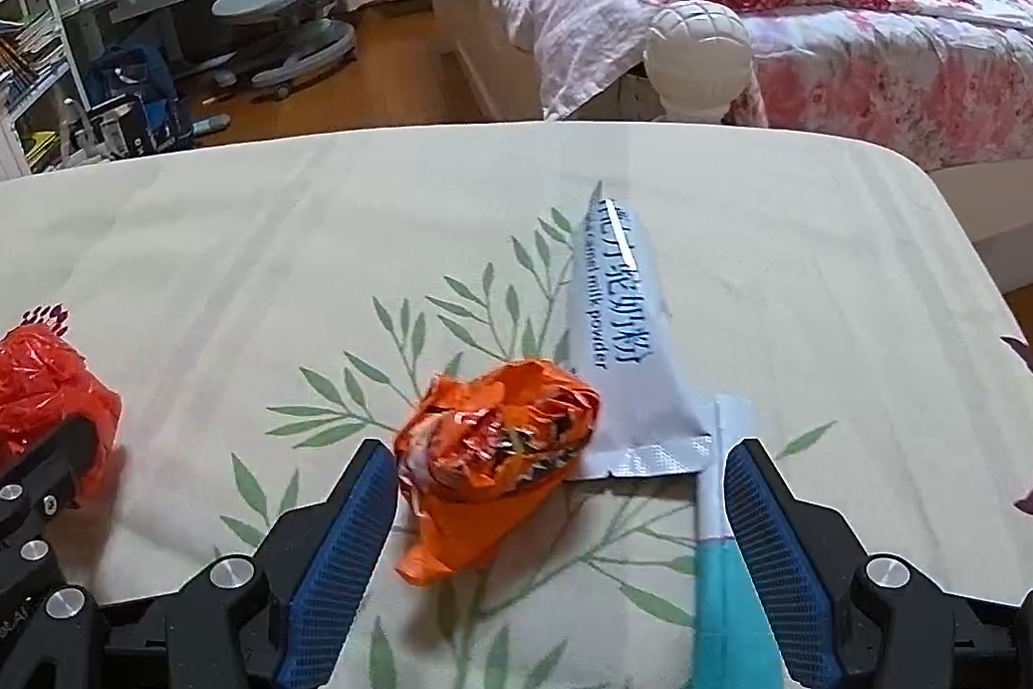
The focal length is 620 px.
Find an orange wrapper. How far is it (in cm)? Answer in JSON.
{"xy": [486, 448], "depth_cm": 13.1}
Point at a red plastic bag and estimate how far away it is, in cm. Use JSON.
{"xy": [49, 380], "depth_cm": 13.2}
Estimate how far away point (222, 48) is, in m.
2.274
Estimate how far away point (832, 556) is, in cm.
7.8
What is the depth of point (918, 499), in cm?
15.6
